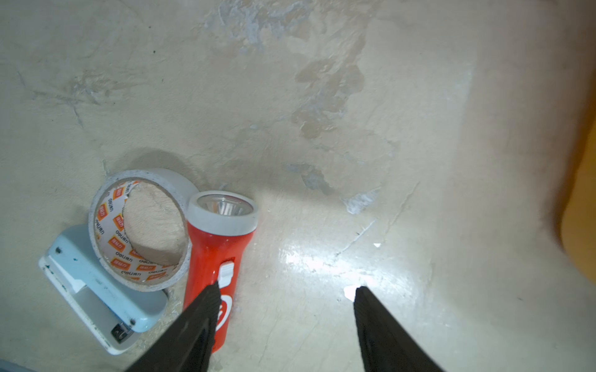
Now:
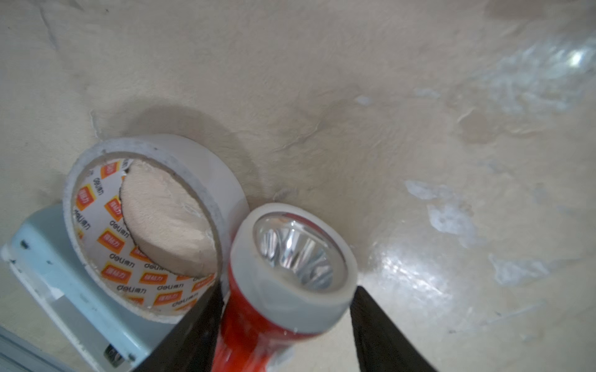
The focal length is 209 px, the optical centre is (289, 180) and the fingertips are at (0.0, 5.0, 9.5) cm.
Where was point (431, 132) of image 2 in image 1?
[290, 137]
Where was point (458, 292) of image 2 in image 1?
[332, 225]
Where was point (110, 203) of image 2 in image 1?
[116, 218]
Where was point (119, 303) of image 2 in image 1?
[122, 284]
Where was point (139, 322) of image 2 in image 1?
[136, 294]
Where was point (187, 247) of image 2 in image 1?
[169, 239]
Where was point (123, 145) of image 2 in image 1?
[129, 173]
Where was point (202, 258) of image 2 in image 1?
[179, 244]
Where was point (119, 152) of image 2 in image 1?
[127, 178]
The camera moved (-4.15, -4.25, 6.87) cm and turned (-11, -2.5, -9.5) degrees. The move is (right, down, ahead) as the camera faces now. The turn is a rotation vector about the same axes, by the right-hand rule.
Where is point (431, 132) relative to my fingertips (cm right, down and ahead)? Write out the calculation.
Match in image 1: (290, 137)
Lens distortion: small
With the camera's turn undone = (290, 137) rotated by (11, 2.5, 9.5) degrees = (310, 95)
Shift in x = 310 − 431 = -121 px
Pixels from centre = 310 − 289 = 21 px
Depth = (focal length × move right − pixels from centre × move ahead) ÷ shift = (209 × (-4.15) − 21 × 6.87) ÷ (-121) = (-867.35 − 144.27) ÷ (-121) = -1011.62 ÷ (-121) = 8.4 cm
Right of the camera = (x − centre x) × depth ÷ focal length = (431 − 289) × 8.4 ÷ 209 = 5.7 cm
Down from the camera = (y − centre y) × depth ÷ focal length = (132 − 180) × 8.4 ÷ 209 = -1.9 cm
Offset = (right, down, depth) − fingertips = (5.7, -1.9, 8.4) − (0.0, 5.0, 9.5) = (5.7, -6.9, -1.1) cm
Would the fingertips close on that exact spot? no
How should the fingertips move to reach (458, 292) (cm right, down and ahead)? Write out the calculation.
Match in image 1: (332, 225)
Lens distortion: small
With the camera's turn undone = (332, 225) rotated by (11, 2.5, 9.5) degrees = (336, 192)
Shift in x = 336 − 458 = -122 px
Pixels from centre = 336 − 289 = 47 px
Depth = (focal length × move right − pixels from centre × move ahead) ÷ shift = (209 × (-4.15) − 47 × 6.87) ÷ (-122) = (-867.35 − 322.89) ÷ (-122) = -1190.24 ÷ (-122) = 9.8 cm
Right of the camera ≈ 8.0 cm
Down from the camera ≈ 4.9 cm
Offset = (right, down, depth) − fingertips = (8.0, 4.9, 9.8) − (0.0, 5.0, 9.5) = (8.0, -0.1, 0.3) cm
Would the fingertips close on that exact spot? no
